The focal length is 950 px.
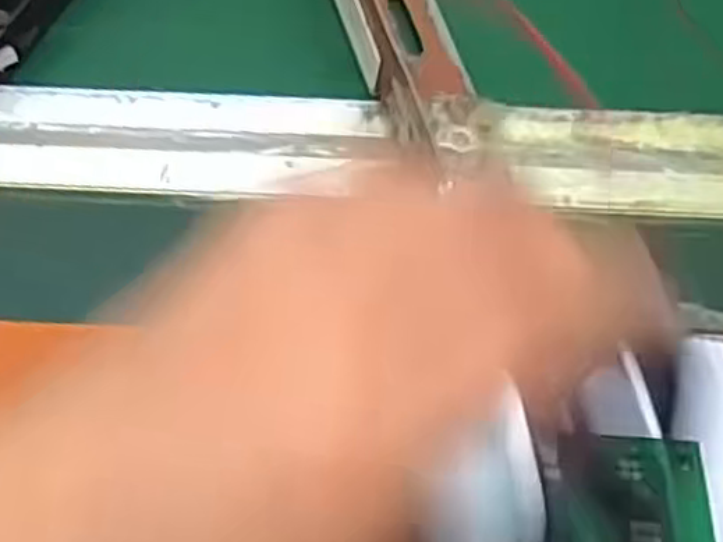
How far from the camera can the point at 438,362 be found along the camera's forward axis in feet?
0.55

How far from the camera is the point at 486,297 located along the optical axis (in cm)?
17.2

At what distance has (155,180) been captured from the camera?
13.14 inches

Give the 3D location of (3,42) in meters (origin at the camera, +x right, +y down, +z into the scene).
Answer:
(-0.133, -0.084, 0.332)

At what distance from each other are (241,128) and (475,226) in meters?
0.18

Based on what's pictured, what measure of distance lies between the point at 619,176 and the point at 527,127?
36 millimetres

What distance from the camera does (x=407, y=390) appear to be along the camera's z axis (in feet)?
0.54

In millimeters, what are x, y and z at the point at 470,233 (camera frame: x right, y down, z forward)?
(19, -7, 176)

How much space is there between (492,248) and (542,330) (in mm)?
16

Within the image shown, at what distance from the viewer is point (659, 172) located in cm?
35.8

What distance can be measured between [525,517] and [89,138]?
0.22 meters

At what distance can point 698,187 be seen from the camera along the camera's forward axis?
14.08 inches

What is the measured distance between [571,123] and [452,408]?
0.712ft

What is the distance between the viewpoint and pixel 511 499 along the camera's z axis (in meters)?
0.20

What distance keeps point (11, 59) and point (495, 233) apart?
9.27 inches

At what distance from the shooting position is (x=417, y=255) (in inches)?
6.90

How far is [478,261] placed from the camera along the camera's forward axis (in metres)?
0.17

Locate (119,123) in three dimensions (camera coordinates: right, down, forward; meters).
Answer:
(-0.090, -0.055, 0.340)
